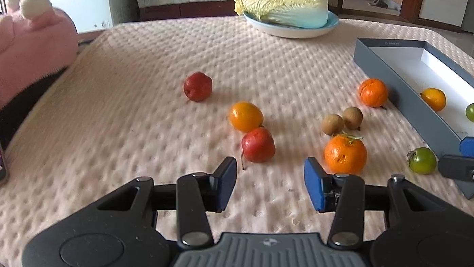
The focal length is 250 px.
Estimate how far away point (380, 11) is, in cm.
266.5
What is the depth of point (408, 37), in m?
0.572
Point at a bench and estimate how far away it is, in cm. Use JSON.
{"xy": [135, 107], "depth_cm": 28.6}
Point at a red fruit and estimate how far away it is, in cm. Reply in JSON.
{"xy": [258, 145], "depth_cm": 22.3}
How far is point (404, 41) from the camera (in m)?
0.426
